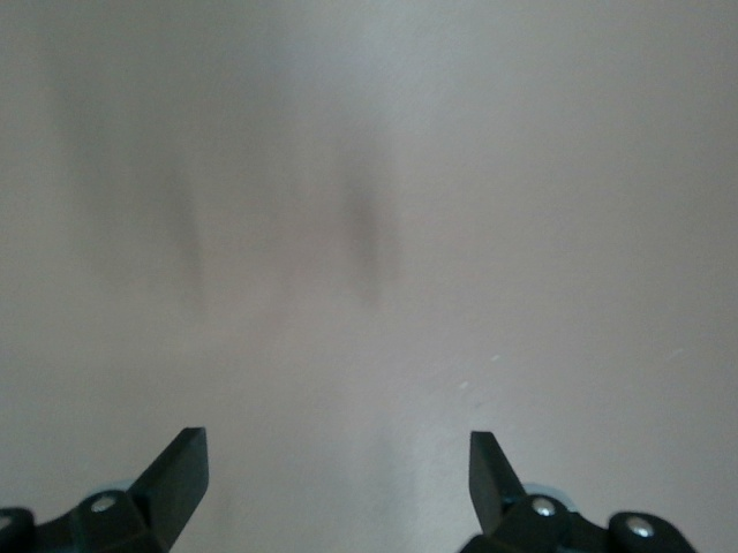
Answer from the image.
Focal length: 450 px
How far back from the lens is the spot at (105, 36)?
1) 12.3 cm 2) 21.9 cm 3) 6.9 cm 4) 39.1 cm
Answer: 2) 21.9 cm
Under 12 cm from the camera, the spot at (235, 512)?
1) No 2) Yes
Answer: 1) No
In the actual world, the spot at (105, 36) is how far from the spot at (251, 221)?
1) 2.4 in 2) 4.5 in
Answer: 2) 4.5 in
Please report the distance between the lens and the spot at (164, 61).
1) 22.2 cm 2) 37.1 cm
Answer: 1) 22.2 cm
